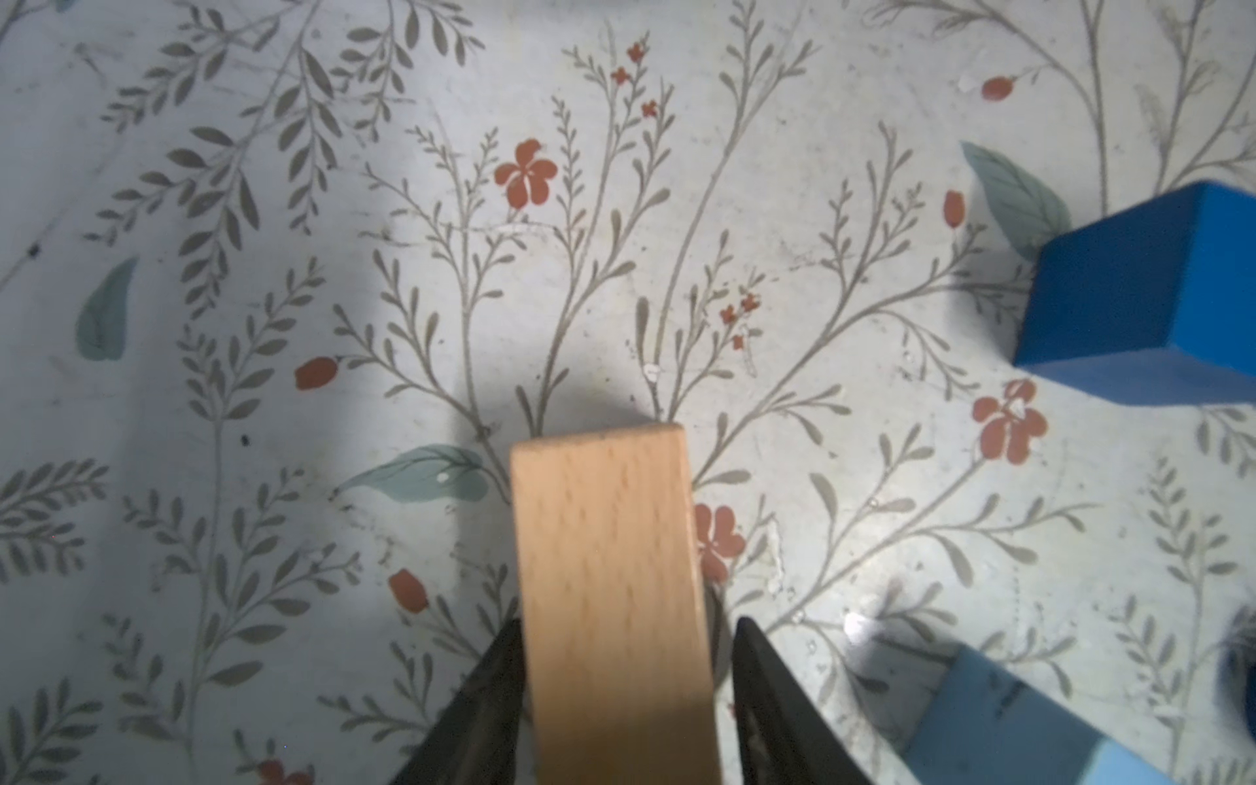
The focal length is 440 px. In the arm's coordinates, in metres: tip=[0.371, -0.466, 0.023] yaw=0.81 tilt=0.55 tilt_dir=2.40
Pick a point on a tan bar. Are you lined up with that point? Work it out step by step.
Tan bar: pixel (612, 577)
Where the gripper would land: (625, 647)
Gap right in the image ≈ -0.002 m
Gap up in the image ≈ 0.021 m
Image right, in the arm's axes = (cos(yaw), sin(yaw)) = (cos(0.81), sin(0.81)) = (0.689, 0.724)
Image up, in the arm's axes = (-sin(yaw), cos(yaw)) = (-0.724, 0.689)
Move = gap right × image right + gap up × image up = -0.002 × (0.689, 0.724) + 0.021 × (-0.724, 0.689) = (-0.017, 0.013) m
New position = tip + move = (0.371, -0.466) + (-0.017, 0.013) = (0.354, -0.453) m
Length of the move = √((-0.017)² + 0.013²) = 0.021 m
Lined up (within 0.02 m)? 0.021 ≥ 0.02, so no
